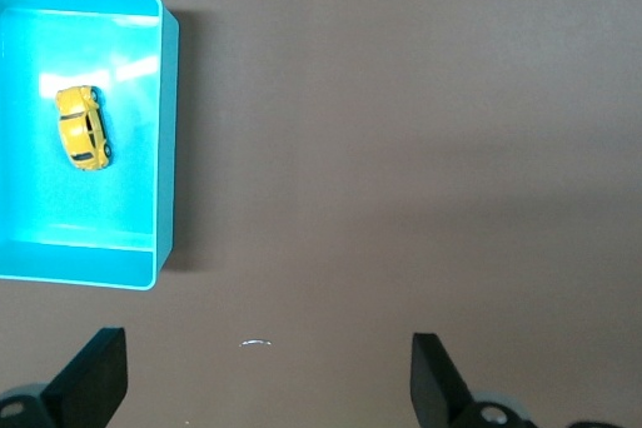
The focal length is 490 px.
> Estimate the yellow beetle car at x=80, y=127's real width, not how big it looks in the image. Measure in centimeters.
Roughly 5.0 centimeters.
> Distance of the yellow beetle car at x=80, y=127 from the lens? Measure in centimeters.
Roughly 57.8 centimeters.
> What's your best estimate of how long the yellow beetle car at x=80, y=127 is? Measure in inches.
Roughly 4.0 inches.
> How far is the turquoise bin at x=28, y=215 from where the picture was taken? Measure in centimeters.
Roughly 63.6 centimeters.
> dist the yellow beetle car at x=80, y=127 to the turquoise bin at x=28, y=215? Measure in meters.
Roughly 0.158 meters.
